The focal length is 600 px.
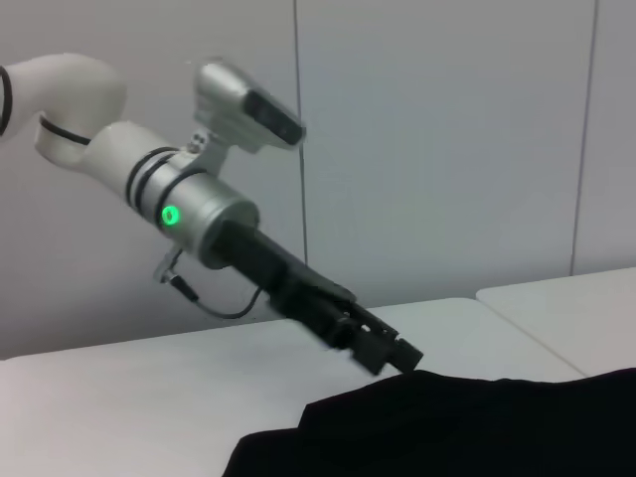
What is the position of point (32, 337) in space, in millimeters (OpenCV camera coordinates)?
(-380, 126, 793)

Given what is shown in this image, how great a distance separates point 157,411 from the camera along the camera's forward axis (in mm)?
570

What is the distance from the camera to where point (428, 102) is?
788mm

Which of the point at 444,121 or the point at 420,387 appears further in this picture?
the point at 444,121

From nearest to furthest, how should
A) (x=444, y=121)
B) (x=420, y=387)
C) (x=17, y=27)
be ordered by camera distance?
(x=420, y=387) < (x=17, y=27) < (x=444, y=121)

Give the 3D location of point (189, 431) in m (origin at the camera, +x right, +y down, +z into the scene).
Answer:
(-0.119, 0.170, 0.538)

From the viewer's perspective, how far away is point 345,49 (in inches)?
29.51

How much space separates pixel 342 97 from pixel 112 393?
1.440 ft

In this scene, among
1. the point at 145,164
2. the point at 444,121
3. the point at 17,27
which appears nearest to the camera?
the point at 145,164

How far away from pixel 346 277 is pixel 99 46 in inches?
16.78

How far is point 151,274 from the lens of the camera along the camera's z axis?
0.796 metres

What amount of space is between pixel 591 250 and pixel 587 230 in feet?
0.114

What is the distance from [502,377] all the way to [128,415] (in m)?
0.364

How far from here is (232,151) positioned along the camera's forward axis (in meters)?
0.766

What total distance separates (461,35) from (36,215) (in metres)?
0.576

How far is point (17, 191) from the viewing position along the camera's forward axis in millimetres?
737

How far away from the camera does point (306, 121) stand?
0.770 m

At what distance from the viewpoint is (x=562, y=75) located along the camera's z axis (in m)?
0.805

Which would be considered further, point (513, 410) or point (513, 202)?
point (513, 202)

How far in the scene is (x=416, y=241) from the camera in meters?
0.847

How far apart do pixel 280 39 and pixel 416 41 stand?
0.562 feet

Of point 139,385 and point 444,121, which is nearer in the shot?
point 139,385

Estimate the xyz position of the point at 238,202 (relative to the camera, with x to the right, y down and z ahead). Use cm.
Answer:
(-6.6, -3.0, 46.4)
